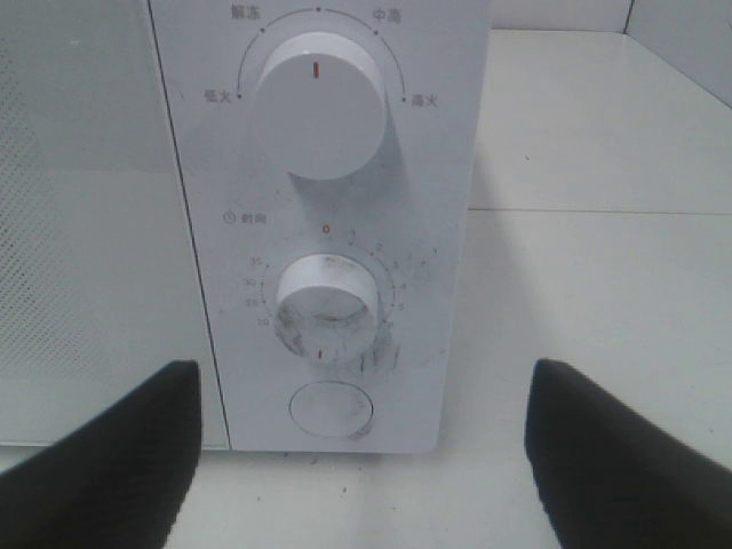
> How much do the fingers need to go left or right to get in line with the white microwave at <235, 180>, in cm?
4.1 cm left
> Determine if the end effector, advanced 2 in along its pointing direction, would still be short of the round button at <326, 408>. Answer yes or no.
Yes
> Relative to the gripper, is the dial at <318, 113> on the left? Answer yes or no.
Yes
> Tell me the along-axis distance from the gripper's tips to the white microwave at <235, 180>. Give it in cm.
7.9 cm
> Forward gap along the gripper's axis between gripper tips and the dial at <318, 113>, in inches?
2.2 in
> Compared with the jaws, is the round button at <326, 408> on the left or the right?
Left
